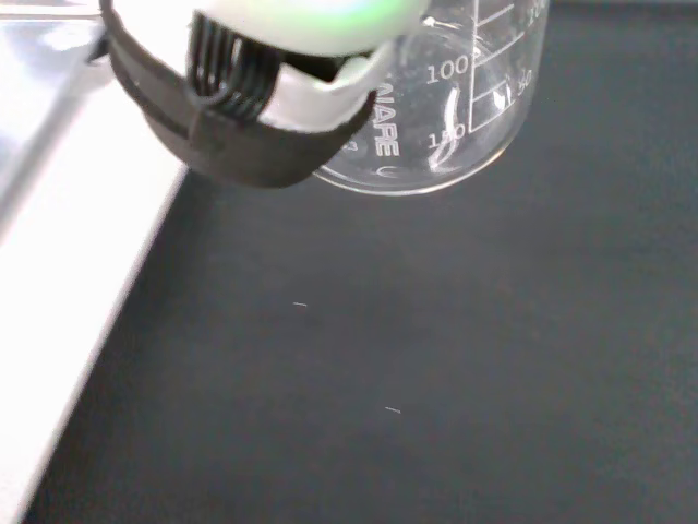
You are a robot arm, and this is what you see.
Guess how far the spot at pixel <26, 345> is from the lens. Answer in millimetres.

261

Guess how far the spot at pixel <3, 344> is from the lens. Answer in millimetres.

262

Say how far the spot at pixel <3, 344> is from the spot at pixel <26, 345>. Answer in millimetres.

9

